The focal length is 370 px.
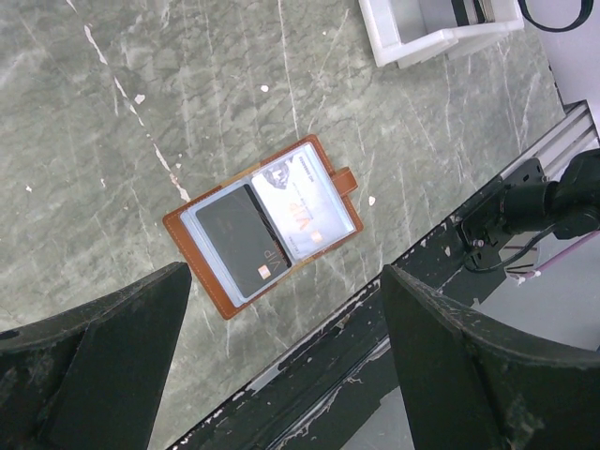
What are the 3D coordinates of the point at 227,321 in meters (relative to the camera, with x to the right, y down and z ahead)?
(-0.063, 0.082, 0.320)

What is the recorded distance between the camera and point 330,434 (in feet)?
1.176

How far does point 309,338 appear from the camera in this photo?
1.172 feet

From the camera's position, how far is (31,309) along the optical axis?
25.5 cm

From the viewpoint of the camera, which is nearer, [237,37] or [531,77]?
[237,37]

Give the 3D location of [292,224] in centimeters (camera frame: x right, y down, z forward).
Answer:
(-0.6, -0.3, 33.7)

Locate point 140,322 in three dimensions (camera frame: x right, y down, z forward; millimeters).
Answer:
(-48, 29, 110)

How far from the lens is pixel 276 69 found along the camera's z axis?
351 mm

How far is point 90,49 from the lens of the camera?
0.278 m

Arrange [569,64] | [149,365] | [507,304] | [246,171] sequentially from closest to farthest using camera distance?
1. [149,365]
2. [246,171]
3. [507,304]
4. [569,64]

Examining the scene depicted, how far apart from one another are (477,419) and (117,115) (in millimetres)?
304

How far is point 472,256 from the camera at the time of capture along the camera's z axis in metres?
0.458

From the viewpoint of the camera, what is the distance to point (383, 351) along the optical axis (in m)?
0.392

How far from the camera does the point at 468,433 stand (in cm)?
8.1

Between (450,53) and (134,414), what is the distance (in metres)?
0.506

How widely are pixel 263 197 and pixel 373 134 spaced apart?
0.156 meters

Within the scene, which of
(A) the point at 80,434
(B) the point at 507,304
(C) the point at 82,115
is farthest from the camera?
(B) the point at 507,304

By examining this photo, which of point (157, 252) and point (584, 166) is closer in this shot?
point (157, 252)

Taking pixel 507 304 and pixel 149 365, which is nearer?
pixel 149 365

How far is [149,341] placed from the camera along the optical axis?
0.386 feet

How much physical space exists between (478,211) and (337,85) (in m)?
0.241

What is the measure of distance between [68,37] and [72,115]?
0.059 m

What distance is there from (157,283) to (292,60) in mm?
301
